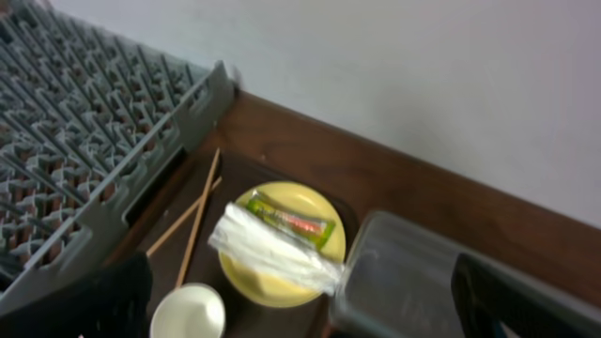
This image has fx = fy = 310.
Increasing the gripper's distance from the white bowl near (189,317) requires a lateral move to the right.
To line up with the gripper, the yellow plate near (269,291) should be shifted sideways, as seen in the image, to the right.
